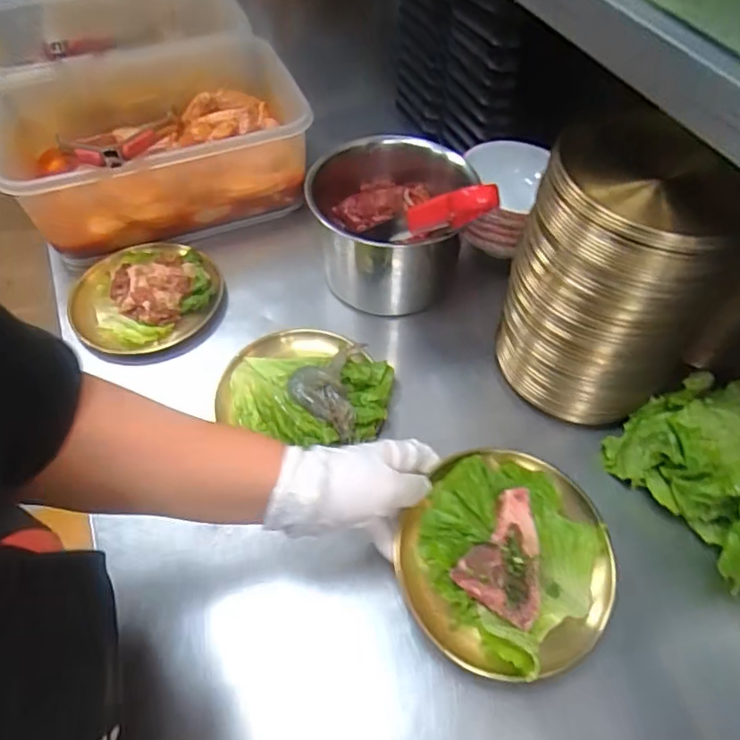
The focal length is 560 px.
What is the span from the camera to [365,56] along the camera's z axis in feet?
3.626

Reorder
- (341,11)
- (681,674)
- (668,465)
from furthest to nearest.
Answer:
(341,11)
(668,465)
(681,674)

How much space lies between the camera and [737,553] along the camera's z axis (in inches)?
16.75

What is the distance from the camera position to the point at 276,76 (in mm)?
755

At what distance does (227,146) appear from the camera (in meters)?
0.604

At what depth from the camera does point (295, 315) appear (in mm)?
627

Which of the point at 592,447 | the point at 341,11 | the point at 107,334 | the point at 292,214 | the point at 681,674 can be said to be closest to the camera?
the point at 681,674

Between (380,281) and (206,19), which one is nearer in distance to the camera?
(380,281)

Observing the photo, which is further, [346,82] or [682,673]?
[346,82]

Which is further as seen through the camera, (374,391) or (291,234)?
(291,234)

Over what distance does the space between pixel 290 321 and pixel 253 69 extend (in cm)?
38.3

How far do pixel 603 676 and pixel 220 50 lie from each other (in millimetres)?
819

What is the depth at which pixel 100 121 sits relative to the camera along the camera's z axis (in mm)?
810

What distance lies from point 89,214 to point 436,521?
1.719 ft

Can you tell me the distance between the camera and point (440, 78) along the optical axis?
72.7 cm

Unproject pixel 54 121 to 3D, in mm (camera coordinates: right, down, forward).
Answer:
(-459, -361, 812)

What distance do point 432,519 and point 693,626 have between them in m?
0.224

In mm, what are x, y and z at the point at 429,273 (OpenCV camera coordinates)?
(64, -104, 605)

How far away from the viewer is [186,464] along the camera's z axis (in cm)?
36.2

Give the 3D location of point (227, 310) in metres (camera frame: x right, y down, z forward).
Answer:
(-0.160, -0.067, 0.627)

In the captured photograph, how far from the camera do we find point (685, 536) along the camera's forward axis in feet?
1.573

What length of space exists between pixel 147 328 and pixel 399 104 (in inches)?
19.80

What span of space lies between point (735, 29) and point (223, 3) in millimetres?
830
